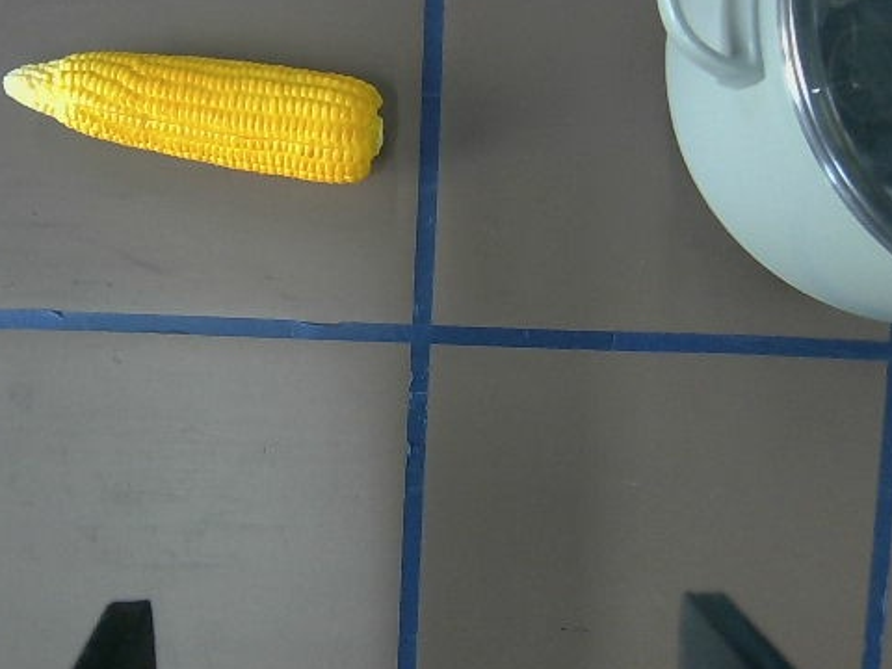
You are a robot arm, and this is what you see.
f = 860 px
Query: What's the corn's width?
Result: 4.6 centimeters
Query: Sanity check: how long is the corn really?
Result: 18.4 centimeters
